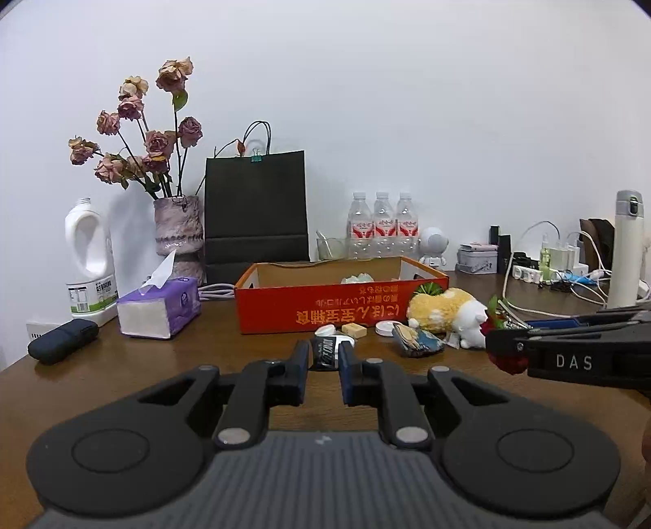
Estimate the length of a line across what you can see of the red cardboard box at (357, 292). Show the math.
True size ≈ 32.5 cm
Opposite edges: (235, 300), (447, 287)
Size in pixels = √((447 - 235)² + (300 - 287)²) = 212 px
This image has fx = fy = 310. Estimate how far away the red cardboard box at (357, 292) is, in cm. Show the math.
Depth = focal length · true size / size in pixels = 310 · 32.5 / 212 = 47.5 cm
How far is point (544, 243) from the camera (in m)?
0.674
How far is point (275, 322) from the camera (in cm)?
44.0
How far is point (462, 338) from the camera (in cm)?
36.7
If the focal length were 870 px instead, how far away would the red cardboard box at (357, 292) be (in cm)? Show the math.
Depth = focal length · true size / size in pixels = 870 · 32.5 / 212 = 133.4 cm
